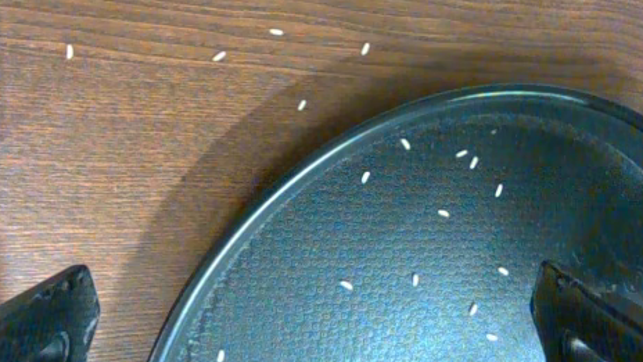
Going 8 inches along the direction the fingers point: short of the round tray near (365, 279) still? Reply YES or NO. NO.
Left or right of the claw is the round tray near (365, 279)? I'm going with right.
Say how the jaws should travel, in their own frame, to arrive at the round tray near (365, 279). Move 0.9 inches to the right, 3.7 inches down and 3.8 inches forward.
